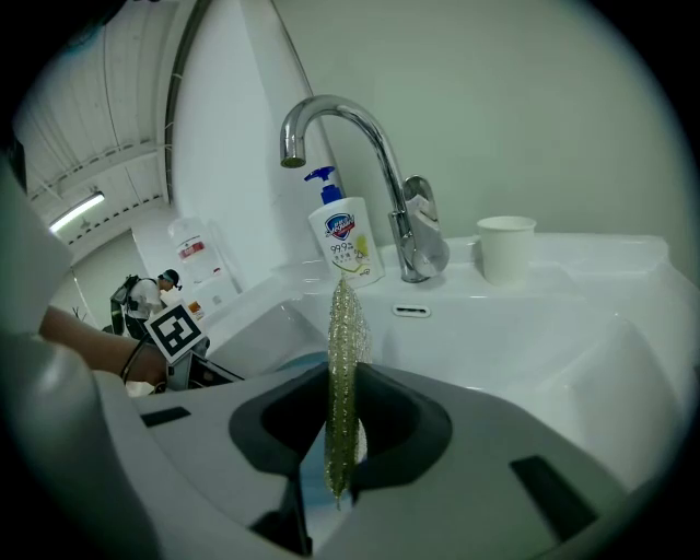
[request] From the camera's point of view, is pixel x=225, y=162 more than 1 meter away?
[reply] No
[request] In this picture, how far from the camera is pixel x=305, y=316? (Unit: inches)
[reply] 14.4
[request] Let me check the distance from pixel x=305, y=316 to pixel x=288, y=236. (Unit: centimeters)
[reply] 25.2
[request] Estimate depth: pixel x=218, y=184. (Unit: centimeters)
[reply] 61.5
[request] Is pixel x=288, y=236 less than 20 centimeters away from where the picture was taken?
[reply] No
